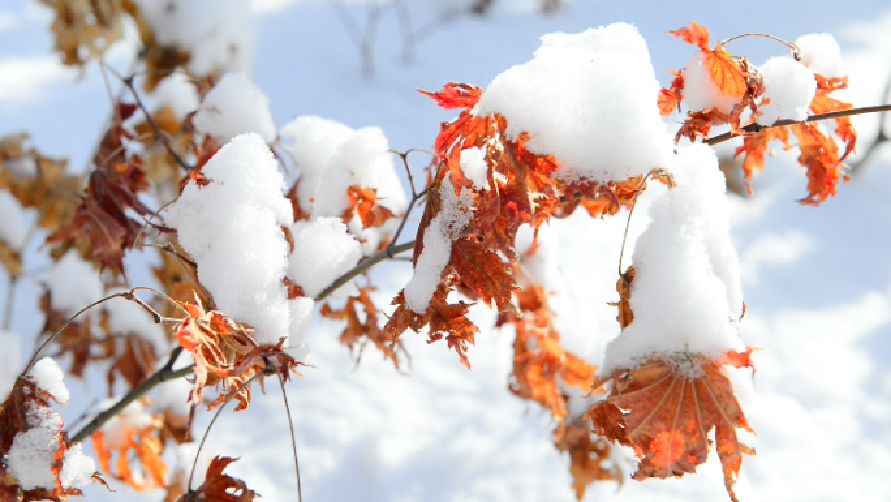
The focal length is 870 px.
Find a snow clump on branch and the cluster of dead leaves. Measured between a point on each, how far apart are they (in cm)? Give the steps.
Snow clump on branch: at (684, 273), depth ≈ 34.6 cm
Cluster of dead leaves: at (491, 215), depth ≈ 33.9 cm
Offset across the image ≈ 8.0 cm
Depth offset = 34.6 - 33.9 = 0.7 cm
Total distance = √(offset across the image² + depth offset²) = √(8.0² + 0.7²) = 8.0 cm
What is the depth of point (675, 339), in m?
0.342
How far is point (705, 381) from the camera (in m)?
0.339
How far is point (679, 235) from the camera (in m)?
0.353
